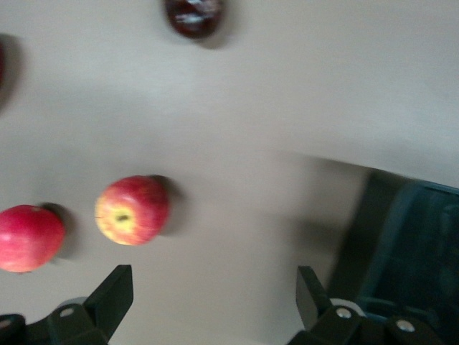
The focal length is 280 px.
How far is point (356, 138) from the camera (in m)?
0.291
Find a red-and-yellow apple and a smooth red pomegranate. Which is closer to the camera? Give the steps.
Red-and-yellow apple: at (133, 210), depth ≈ 27.8 cm
Smooth red pomegranate: at (29, 237), depth ≈ 31.2 cm
Comparison: 27.8 < 31.2
Closer to the camera: red-and-yellow apple
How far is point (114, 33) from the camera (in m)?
0.306
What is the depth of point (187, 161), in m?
0.324
